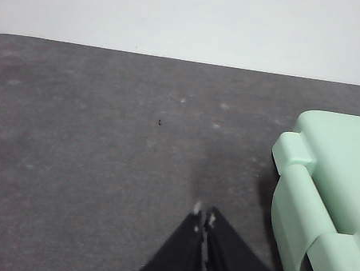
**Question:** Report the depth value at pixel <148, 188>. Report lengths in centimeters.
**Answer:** 35.1 cm

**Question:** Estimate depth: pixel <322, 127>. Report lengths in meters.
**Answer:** 0.318 m

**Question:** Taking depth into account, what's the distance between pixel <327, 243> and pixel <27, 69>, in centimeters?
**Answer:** 50.1 cm

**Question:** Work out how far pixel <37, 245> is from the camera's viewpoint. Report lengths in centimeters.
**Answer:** 27.8 cm

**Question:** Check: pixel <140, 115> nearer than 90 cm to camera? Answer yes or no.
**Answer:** yes

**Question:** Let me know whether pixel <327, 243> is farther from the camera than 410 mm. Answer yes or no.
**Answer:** no

